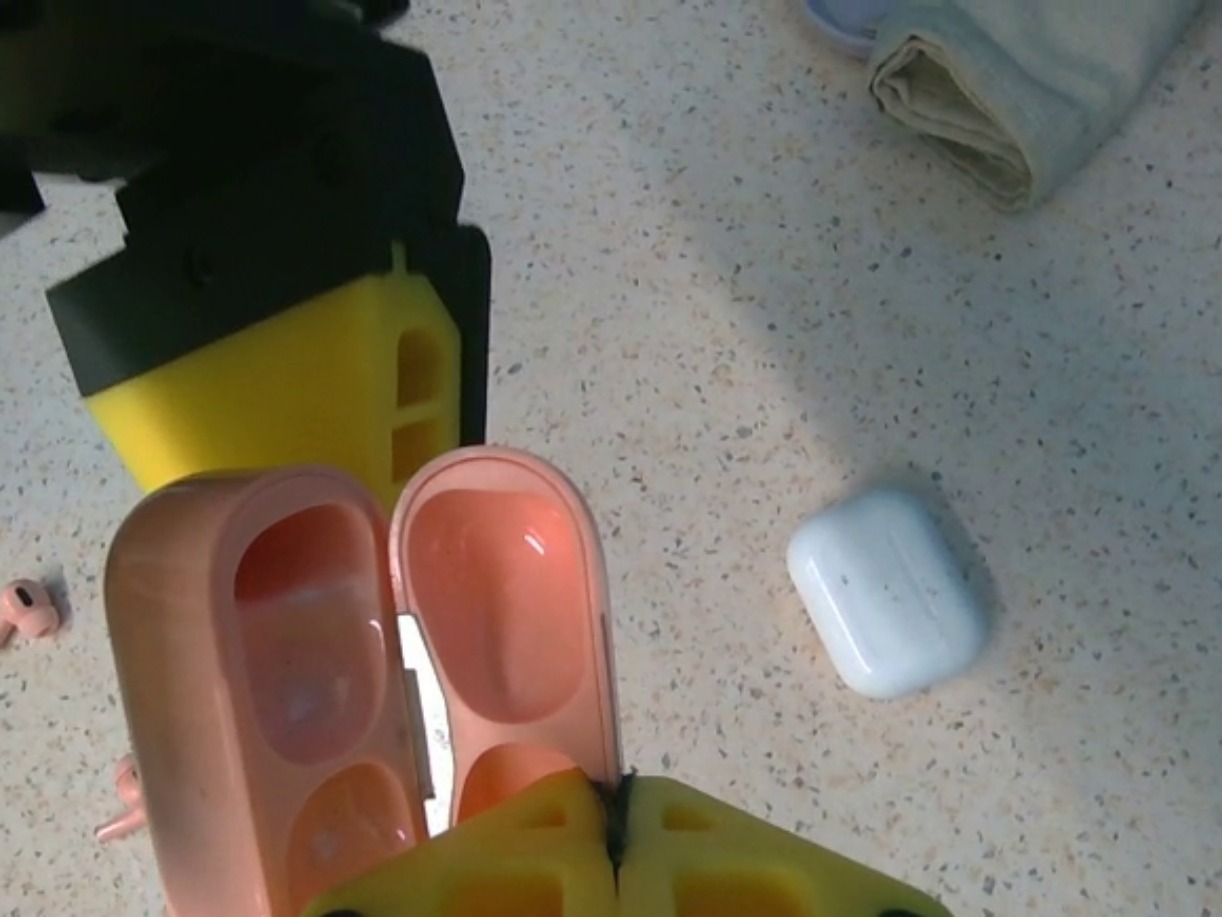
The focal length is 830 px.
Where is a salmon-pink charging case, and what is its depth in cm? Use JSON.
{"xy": [255, 589], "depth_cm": 8.7}
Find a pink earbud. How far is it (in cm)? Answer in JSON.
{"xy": [26, 610], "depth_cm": 29.8}
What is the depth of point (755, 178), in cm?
29.9
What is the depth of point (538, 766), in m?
0.09
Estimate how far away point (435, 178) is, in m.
0.11
